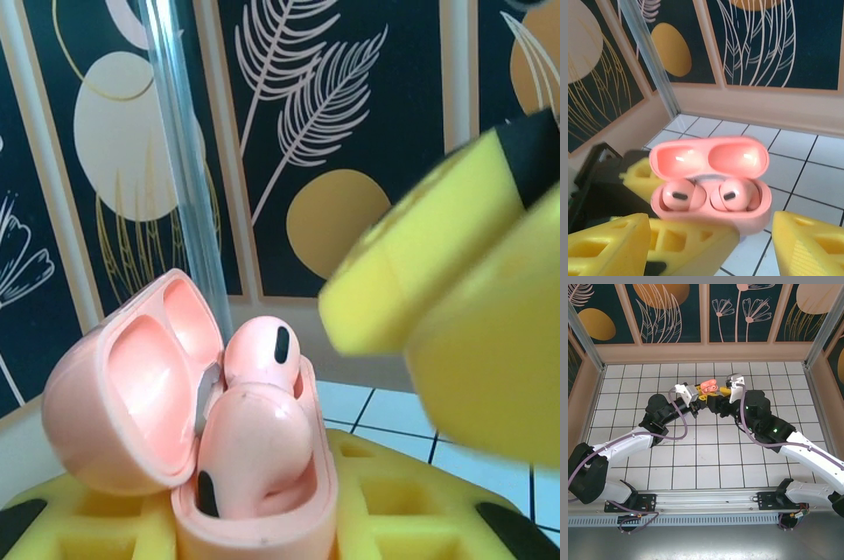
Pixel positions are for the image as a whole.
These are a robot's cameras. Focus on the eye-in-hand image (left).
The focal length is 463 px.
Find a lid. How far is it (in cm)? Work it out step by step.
Position in the image: (133, 397)
Opposite edges: (93, 330), (196, 461)
Apparent span = √((196 - 93)² + (461 - 330)²) = 167 px
Actual span ≈ 2.3 cm
Distance from the camera = focal length · actual span / apparent span = 463 · 2.3 / 167 = 6.4 cm
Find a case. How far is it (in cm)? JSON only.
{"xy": [254, 535], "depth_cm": 5.2}
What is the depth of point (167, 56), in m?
0.730
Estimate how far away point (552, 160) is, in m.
0.111
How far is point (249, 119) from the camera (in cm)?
72.2
